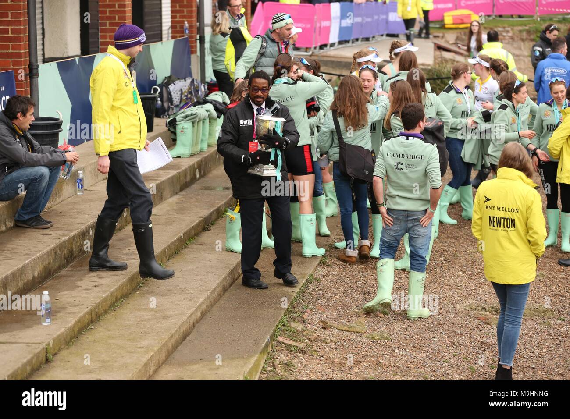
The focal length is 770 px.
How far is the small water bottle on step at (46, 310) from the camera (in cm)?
530.9
